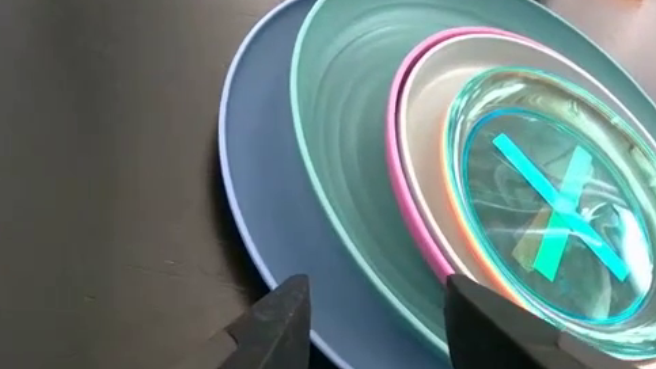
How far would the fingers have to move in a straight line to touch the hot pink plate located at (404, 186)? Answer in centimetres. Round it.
The distance from the fingertips to the hot pink plate located at (404, 186) is 7 cm.
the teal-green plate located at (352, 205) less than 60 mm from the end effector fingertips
Nope.
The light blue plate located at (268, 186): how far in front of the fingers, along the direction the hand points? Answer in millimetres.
Looking down the gripper's axis, the fingertips are behind the light blue plate located at (268, 186) by 83 mm.
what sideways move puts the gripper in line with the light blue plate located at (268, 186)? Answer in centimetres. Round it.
In the left-right direction, the light blue plate located at (268, 186) is displaced from the claw by 4 cm left.
